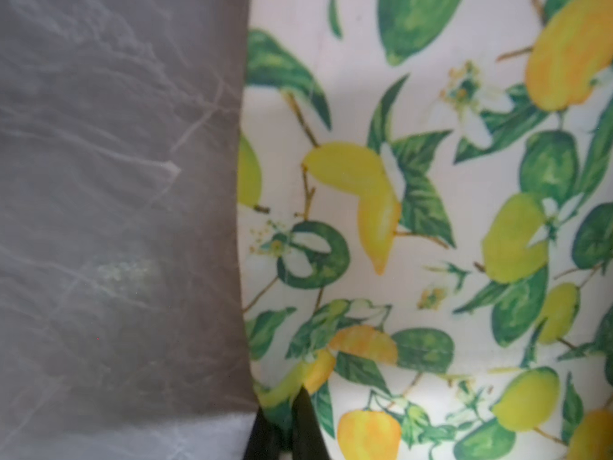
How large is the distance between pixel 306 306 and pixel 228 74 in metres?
0.057

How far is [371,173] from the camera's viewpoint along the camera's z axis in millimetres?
73

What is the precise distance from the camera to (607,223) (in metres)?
0.086

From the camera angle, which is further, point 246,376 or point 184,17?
point 246,376

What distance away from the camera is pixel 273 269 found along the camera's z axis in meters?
0.077

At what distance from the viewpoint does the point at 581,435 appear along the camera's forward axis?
4.28 inches

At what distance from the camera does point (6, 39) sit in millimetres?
61

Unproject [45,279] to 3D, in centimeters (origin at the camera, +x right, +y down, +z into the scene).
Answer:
(-6.7, 1.2, 7.5)

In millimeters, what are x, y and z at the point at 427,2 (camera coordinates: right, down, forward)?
(24, -42, 63)

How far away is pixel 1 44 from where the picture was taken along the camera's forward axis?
0.061m

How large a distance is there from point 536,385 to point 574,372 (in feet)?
0.041

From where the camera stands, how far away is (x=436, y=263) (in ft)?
0.272

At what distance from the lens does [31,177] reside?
69 mm

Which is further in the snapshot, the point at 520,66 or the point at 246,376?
the point at 246,376

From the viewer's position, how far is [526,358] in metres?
0.096

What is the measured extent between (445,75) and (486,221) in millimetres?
36

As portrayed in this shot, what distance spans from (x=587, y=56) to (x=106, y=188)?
114mm

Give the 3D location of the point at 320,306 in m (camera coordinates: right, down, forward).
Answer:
(0.003, 0.019, 0.082)

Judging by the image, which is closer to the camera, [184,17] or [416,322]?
[184,17]

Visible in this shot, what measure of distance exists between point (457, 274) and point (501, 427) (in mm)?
57

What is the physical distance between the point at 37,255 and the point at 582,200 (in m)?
0.139
